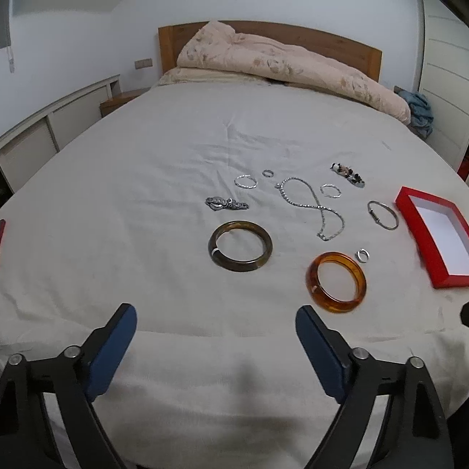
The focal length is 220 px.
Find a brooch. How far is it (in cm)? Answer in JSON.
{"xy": [226, 204], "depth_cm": 30.9}
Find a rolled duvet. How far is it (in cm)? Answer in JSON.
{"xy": [283, 69], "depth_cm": 93.7}
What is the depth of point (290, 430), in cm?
13.0
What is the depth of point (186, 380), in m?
0.165
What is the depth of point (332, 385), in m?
0.065
